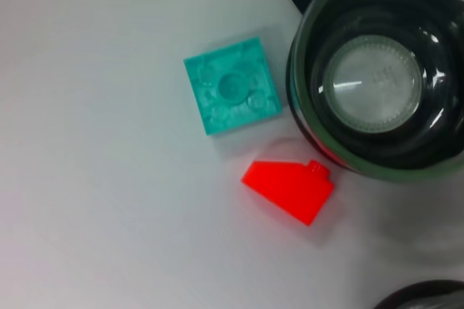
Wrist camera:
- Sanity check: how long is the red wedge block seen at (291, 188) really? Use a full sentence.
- The estimated length of the red wedge block seen at (291, 188) is 3.0 centimetres.
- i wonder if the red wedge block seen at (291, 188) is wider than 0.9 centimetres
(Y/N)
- Y
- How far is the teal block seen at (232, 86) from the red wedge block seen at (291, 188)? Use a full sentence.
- Measured point to point, the teal block seen at (232, 86) and the red wedge block seen at (291, 188) are 4.8 centimetres apart.
